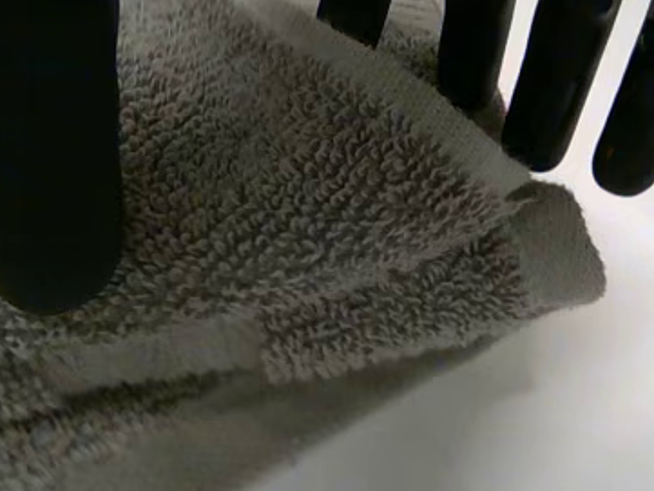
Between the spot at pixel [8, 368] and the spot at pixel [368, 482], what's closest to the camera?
the spot at pixel [8, 368]
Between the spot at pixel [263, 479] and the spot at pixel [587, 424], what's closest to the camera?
the spot at pixel [263, 479]
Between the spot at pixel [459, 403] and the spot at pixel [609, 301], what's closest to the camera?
the spot at pixel [459, 403]
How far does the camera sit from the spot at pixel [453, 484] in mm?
153 mm
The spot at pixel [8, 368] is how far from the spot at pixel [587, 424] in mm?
133 mm
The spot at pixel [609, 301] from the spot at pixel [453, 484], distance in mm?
91 mm
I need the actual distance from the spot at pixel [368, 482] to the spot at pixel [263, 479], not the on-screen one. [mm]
22 mm
